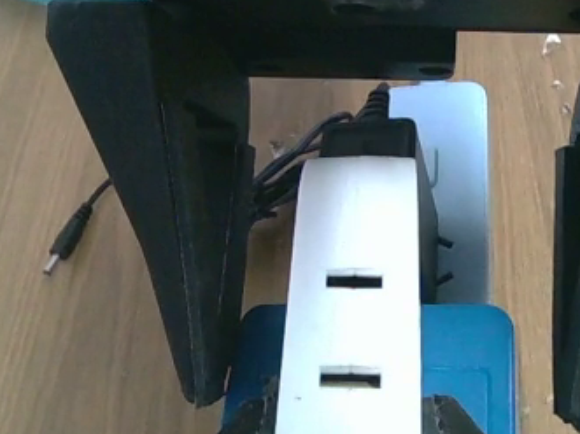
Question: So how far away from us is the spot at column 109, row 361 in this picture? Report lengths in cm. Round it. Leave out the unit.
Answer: 26

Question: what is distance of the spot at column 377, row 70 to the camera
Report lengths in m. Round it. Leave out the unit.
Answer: 0.16

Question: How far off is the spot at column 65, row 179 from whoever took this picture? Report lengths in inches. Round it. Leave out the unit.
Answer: 13

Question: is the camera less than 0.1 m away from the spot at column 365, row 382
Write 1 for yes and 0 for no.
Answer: 1

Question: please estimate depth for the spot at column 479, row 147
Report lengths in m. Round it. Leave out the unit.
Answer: 0.23

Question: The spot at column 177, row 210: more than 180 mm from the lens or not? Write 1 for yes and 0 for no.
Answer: 0

